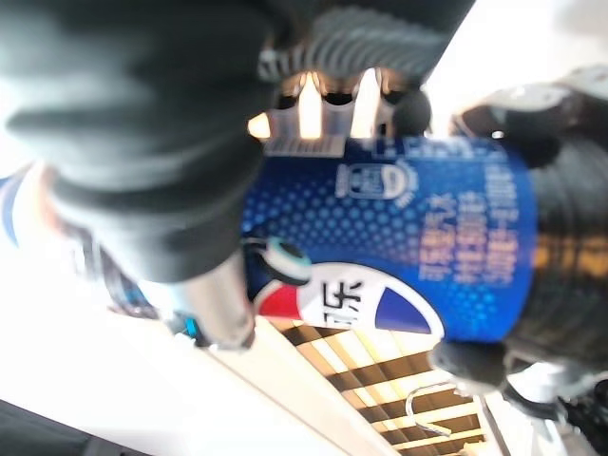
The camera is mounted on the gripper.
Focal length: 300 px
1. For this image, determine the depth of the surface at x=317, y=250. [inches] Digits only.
3.4
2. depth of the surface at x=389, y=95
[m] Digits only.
0.100
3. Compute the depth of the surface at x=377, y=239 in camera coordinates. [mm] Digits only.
83
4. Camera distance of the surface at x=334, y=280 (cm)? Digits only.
8.8
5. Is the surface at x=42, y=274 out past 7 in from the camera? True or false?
False
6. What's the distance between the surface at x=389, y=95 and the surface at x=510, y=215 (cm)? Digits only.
5.4
